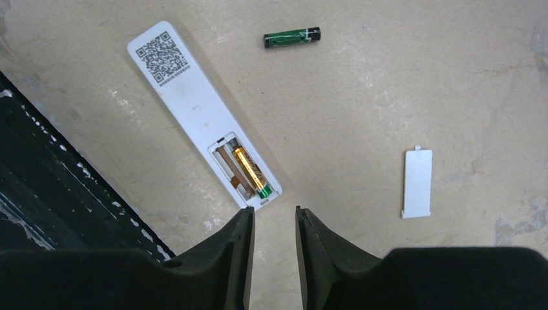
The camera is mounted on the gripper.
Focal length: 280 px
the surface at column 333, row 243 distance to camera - 8.9 centimeters
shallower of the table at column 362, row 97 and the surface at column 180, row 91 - the surface at column 180, row 91
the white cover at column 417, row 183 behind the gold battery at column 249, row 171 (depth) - 3.6 centimeters
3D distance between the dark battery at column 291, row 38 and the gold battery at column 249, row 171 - 10.3 centimeters
